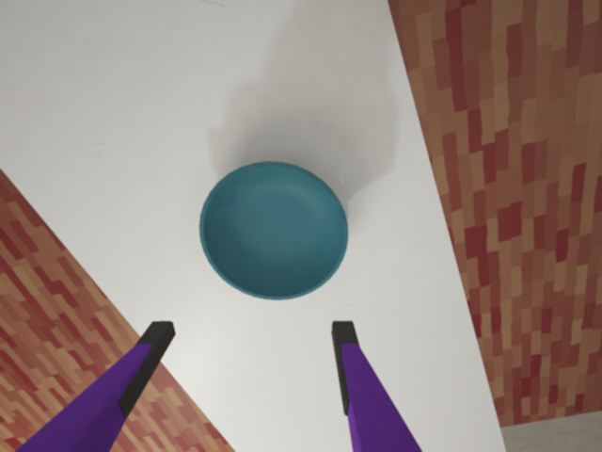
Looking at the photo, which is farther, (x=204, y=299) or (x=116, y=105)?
(x=204, y=299)

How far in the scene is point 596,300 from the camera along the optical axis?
212mm

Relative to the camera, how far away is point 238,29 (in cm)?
15.0

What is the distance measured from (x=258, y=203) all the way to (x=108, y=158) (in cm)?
11.0

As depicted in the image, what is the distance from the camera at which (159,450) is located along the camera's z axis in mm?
291

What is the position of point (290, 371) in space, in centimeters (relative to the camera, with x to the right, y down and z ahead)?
(-1.1, 14.3, 24.5)

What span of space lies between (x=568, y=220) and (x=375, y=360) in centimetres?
19.2

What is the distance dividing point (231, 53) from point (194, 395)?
0.308 meters

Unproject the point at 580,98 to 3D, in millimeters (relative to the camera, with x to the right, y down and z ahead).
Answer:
(180, -82, 160)

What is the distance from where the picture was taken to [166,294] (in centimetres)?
21.6

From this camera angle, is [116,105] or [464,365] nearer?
[116,105]

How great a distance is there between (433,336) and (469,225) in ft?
0.354

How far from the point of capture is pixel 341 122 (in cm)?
16.7

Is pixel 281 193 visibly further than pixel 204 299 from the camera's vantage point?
No

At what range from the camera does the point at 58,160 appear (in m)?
0.179

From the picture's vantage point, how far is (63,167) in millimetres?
180

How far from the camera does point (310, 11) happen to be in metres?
0.147

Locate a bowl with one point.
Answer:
(274,231)
